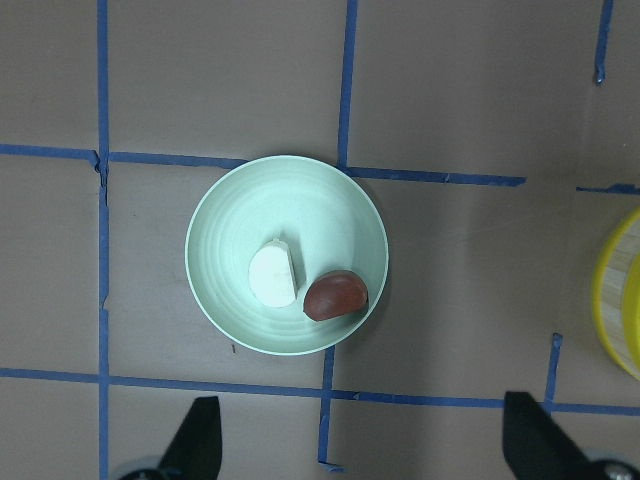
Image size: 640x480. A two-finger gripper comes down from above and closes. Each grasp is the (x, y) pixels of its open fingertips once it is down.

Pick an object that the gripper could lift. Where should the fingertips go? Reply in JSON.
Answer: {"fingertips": [[242, 274], [304, 265]]}

